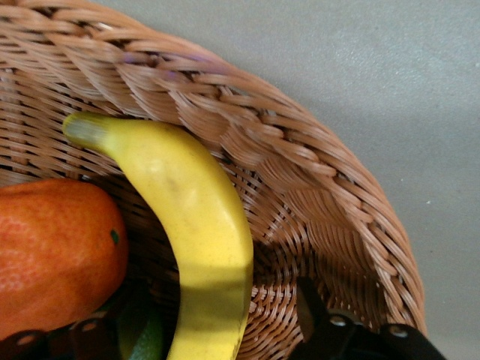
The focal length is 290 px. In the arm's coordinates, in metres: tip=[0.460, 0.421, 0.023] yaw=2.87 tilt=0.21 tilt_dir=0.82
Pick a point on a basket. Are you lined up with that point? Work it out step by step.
Basket: pixel (325, 225)
Where the gripper would land: (222, 286)
Error right in the picture ~ 0.052 m
Error up in the picture ~ 0.044 m
Picture right, in the arm's axes = (cos(yaw), sin(yaw)) = (cos(2.87), sin(2.87)) = (-0.963, 0.268)
Picture up, in the arm's axes = (-sin(yaw), cos(yaw)) = (-0.268, -0.963)
Move = error right * picture right + error up * picture up = 0.052 * (-0.963, 0.268) + 0.044 * (-0.268, -0.963) = (-0.062, -0.028) m
Target = tip + move = (0.460, 0.421) + (-0.062, -0.028) = (0.398, 0.393) m
Distance to move = sqrt((-0.062)**2 + (-0.028)**2) = 0.068 m
Lined up (within 0.02 m)? 0.068 >= 0.02, so no
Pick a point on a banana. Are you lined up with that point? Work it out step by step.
Banana: pixel (182, 183)
Where the gripper would land: (222, 286)
Error right in the picture ~ -0.012 m
Error up in the picture ~ 0.068 m
Picture right, in the arm's axes = (cos(yaw), sin(yaw)) = (cos(2.87), sin(2.87)) = (-0.963, 0.268)
Picture up, in the arm's axes = (-sin(yaw), cos(yaw)) = (-0.268, -0.963)
Move = error right * picture right + error up * picture up = -0.012 * (-0.963, 0.268) + 0.068 * (-0.268, -0.963) = (-0.007, -0.069) m
Target = tip + move = (0.460, 0.421) + (-0.007, -0.069) = (0.453, 0.352) m
Distance to move = sqrt((-0.007)**2 + (-0.069)**2) = 0.069 m
Lined up (within 0.02 m)? 0.069 >= 0.02, so no
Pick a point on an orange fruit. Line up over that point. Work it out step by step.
Orange fruit: pixel (64, 247)
Where the gripper would land: (222, 286)
Error right in the picture ~ -0.058 m
Error up in the picture ~ 0.046 m
Picture right, in the arm's axes = (cos(yaw), sin(yaw)) = (cos(2.87), sin(2.87)) = (-0.963, 0.268)
Picture up, in the arm's axes = (-sin(yaw), cos(yaw)) = (-0.268, -0.963)
Move = error right * picture right + error up * picture up = -0.058 * (-0.963, 0.268) + 0.046 * (-0.268, -0.963) = (0.044, -0.060) m
Target = tip + move = (0.460, 0.421) + (0.044, -0.060) = (0.504, 0.361) m
Distance to move = sqrt(0.044**2 + (-0.060)**2) = 0.074 m
Lined up to begin with (within 0.02 m)? 0.074 >= 0.02, so no
